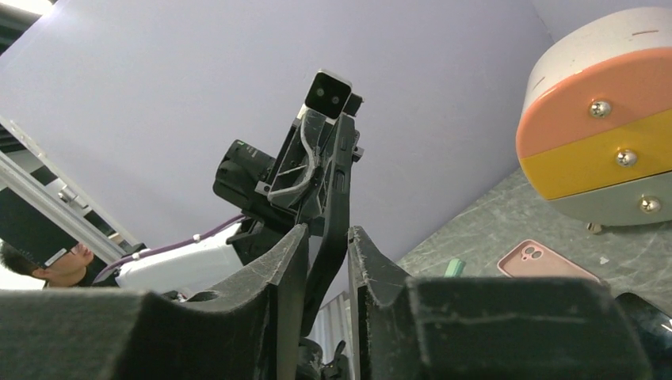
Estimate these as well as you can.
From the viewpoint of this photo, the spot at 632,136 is 39.6 cm away.
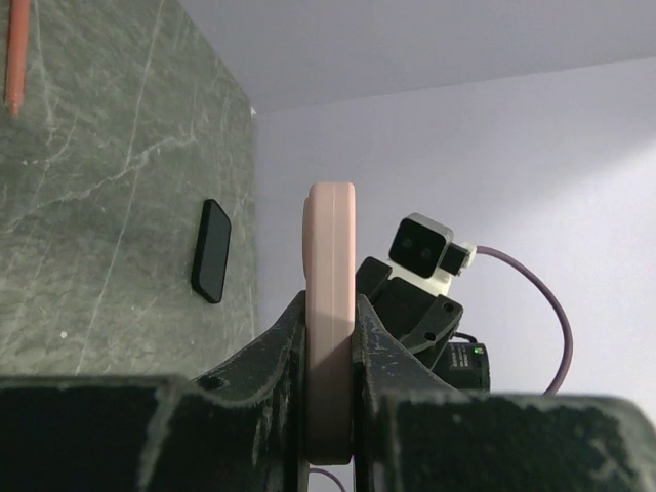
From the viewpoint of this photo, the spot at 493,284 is 84.2 cm away.
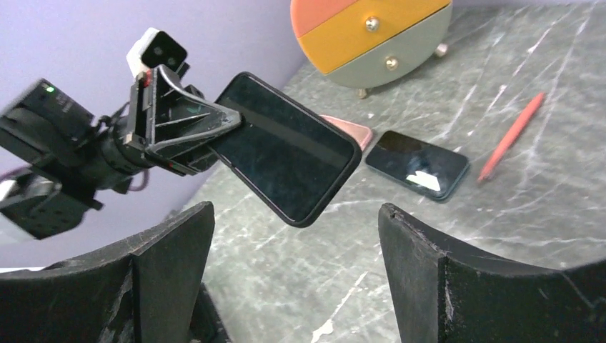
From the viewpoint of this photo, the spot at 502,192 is 36.3 cm away.
